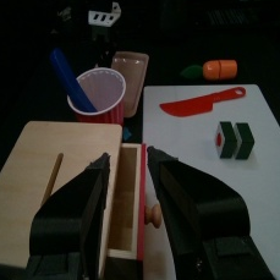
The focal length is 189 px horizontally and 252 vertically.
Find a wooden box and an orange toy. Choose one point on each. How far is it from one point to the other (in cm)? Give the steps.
Wooden box: at (42, 177), depth ≈ 22.2 cm
Orange toy: at (219, 67), depth ≈ 44.1 cm
Offset across the image ≈ 35.5 cm
Depth offset = 44.1 - 22.2 = 21.9 cm
Total distance = √(offset across the image² + depth offset²) = √(35.5² + 21.9²) = 41.7 cm
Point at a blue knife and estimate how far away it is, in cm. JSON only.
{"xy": [64, 73], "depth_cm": 29.4}
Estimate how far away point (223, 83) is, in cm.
45.2
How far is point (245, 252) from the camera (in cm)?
6.7
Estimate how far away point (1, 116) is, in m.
0.453
